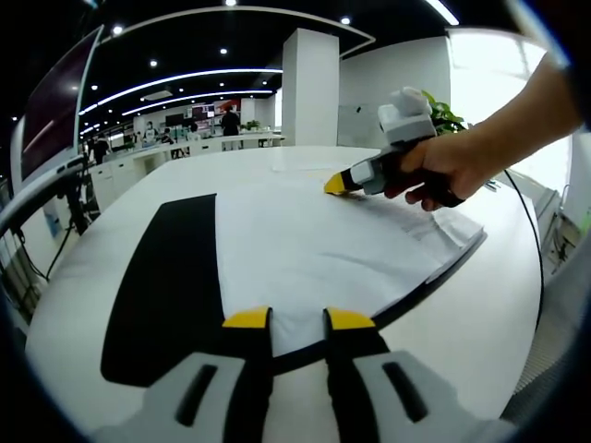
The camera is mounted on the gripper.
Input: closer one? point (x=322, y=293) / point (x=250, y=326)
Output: Between point (x=322, y=293) and point (x=250, y=326), the one more in the foreground is point (x=250, y=326).
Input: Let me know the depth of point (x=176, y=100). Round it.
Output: Point (x=176, y=100) has a depth from the camera of 4.6m.
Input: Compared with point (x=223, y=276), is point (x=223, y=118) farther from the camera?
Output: Yep.
